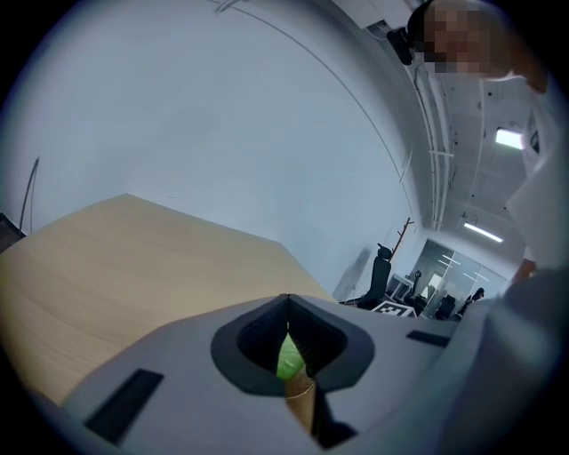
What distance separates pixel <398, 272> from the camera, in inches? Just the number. 119.0
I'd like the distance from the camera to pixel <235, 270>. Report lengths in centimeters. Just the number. 40.5
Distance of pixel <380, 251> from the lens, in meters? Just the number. 1.368
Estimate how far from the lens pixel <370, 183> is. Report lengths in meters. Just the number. 1.201
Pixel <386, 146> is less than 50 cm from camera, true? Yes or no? no
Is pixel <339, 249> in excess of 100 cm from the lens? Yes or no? yes
